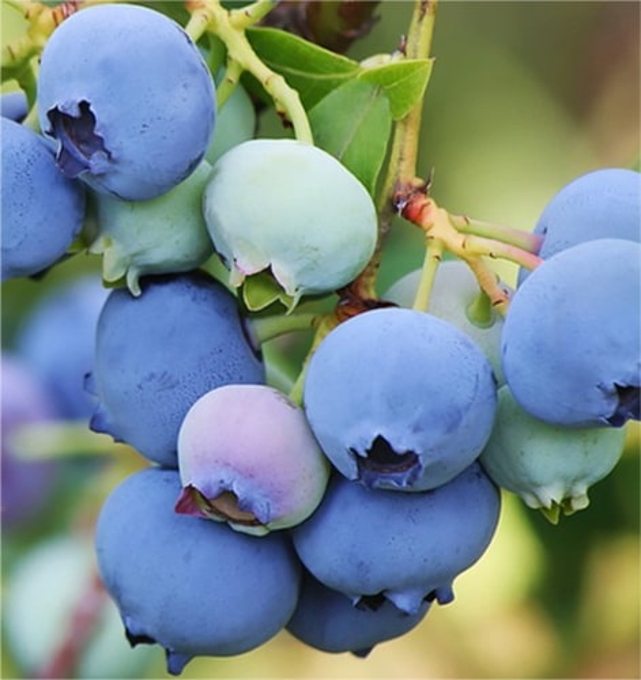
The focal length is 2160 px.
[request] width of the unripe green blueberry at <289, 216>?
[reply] 1.3 cm.
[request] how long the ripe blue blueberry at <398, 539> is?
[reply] 1.5 cm.
